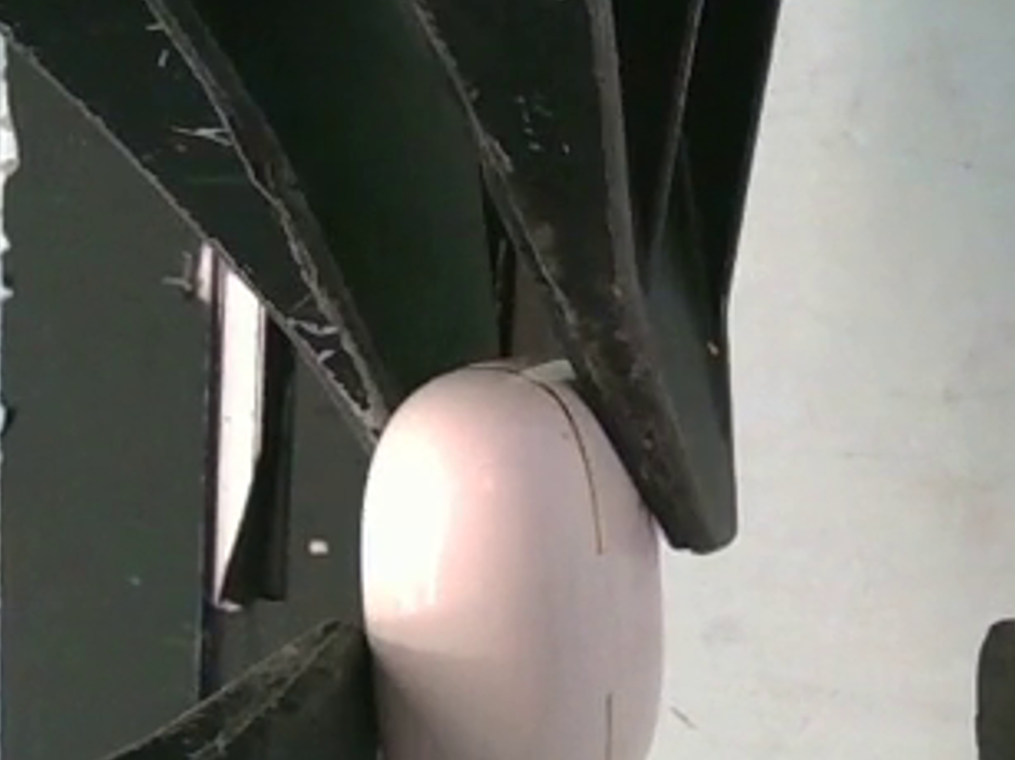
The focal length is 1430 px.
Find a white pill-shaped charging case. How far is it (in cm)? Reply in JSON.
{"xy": [507, 560], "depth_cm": 13.8}
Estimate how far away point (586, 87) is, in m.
0.120
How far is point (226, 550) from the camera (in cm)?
34.2
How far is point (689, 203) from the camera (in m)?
0.163
